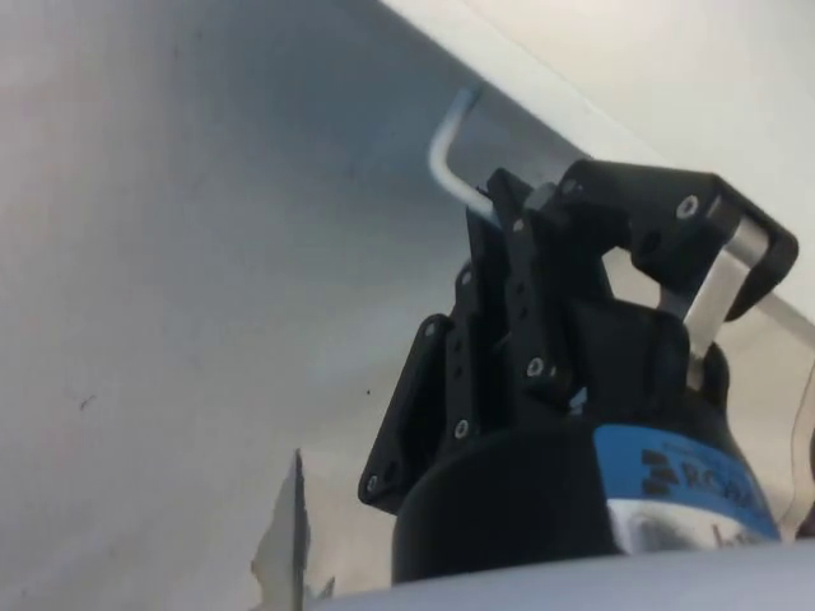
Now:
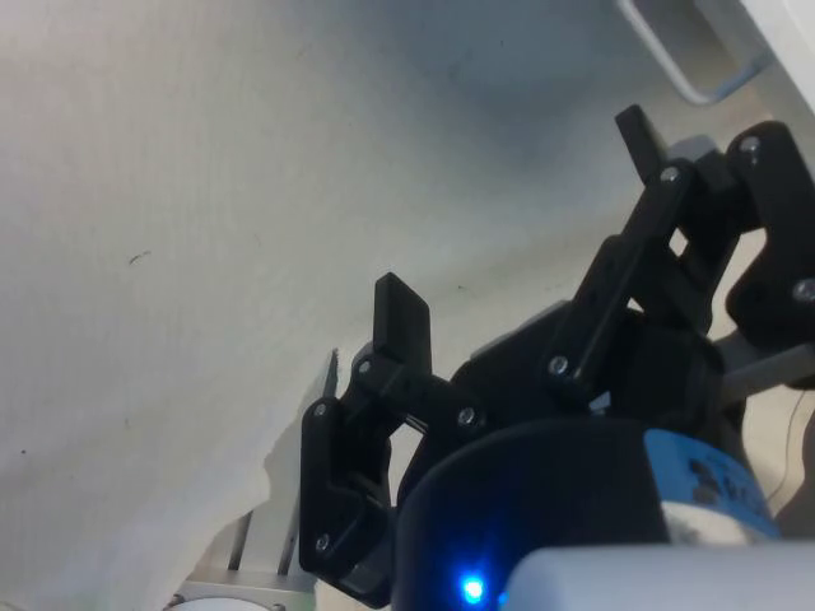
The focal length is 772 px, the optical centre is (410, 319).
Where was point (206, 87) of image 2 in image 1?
[111, 234]
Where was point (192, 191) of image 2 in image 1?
[121, 332]
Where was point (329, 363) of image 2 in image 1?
[294, 466]
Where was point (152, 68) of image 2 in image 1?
[55, 228]
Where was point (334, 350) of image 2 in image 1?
[295, 452]
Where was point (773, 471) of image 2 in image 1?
[781, 491]
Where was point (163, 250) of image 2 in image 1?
[107, 391]
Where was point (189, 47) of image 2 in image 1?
[85, 202]
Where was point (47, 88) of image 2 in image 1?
out of view
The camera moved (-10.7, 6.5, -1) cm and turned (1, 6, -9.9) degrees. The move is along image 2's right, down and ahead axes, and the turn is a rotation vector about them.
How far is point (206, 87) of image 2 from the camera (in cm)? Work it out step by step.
In image 1: (111, 234)
Lens distortion: small
Corrected for the turn = (111, 234) rotated by (-1, -6, 9.9) degrees = (34, 184)
Parallax in x = 34 - 206 = -172 px
Pixels from centre = 34 - 410 = -376 px
Depth = (focal length * move right - pixels from centre * move ahead) / parallax = (772 * (-10.7) - (-376) * (-1)) / (-172) = (-8260.4 - 376) / (-172) = -8636.4 / (-172) = 50.2 cm
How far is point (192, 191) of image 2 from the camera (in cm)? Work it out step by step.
In image 1: (121, 332)
Lens distortion: small
Corrected for the turn = (121, 332) rotated by (-1, -6, 9.9) degrees = (26, 287)
Parallax in x = 26 - 192 = -166 px
Pixels from centre = 26 - 410 = -384 px
Depth = (focal length * move right - pixels from centre * move ahead) / parallax = (772 * (-10.7) - (-384) * (-1)) / (-166) = (-8260.4 - 384) / (-166) = -8644.4 / (-166) = 52.1 cm
